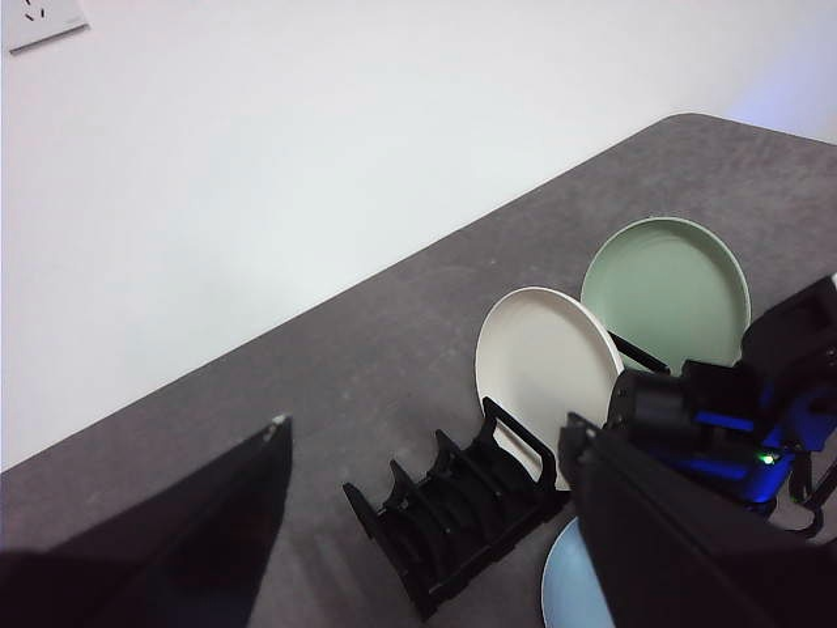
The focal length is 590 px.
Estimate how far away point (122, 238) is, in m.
0.766
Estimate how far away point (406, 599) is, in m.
0.556
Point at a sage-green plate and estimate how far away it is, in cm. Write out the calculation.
Position in the image: (663, 287)
Edges: (639, 347), (713, 236)
Span in pixels = sqrt((713 - 639)^2 + (347 - 236)^2) = 133 px
Physical span ≈ 14.3 cm
Depth = focal length * physical span / span in pixels = 590 * 14.3 / 133 = 63.4 cm
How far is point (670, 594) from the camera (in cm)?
8.8
